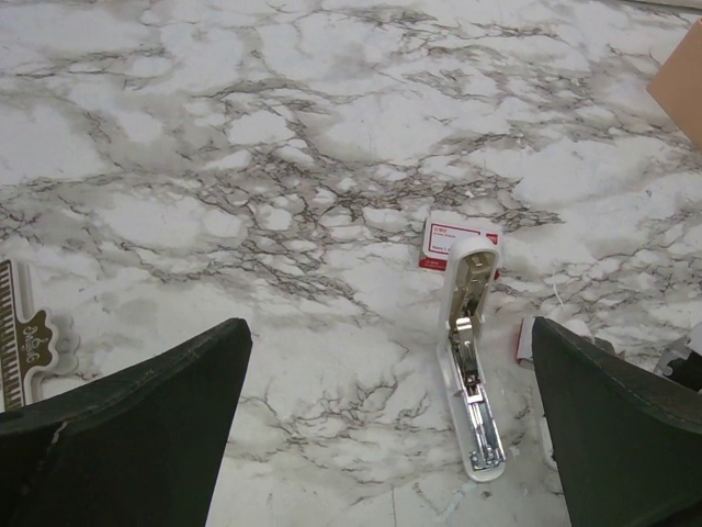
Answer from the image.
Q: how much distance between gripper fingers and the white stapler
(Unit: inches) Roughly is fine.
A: 8
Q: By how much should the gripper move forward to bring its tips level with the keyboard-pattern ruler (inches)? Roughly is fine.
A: 3
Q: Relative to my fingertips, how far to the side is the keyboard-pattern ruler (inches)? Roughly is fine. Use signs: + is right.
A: -10
